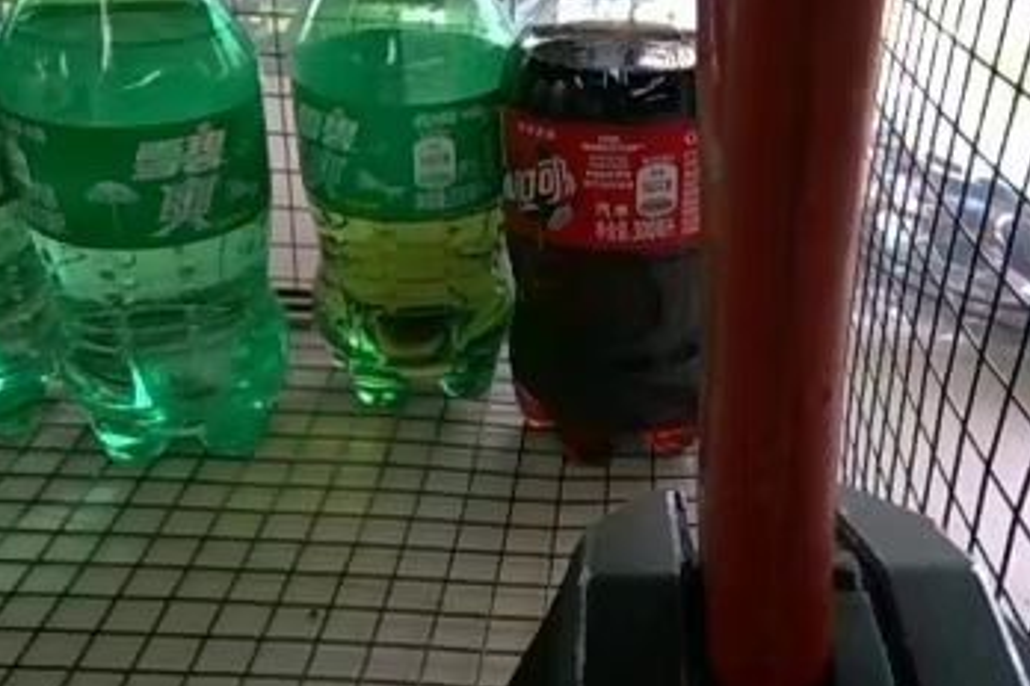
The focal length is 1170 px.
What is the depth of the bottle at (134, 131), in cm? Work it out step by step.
Actual size ~ 5.9 cm
Edge pixels: (10, 145), (263, 117)
Apparent size = sqrt((263 - 10)**2 + (145 - 117)**2) = 255 px
Distance from the camera = focal length * actual size / apparent size = 1170 * 5.9 / 255 = 27.1 cm
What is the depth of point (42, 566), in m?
0.286
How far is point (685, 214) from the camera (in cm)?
29.9
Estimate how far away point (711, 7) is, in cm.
6.4
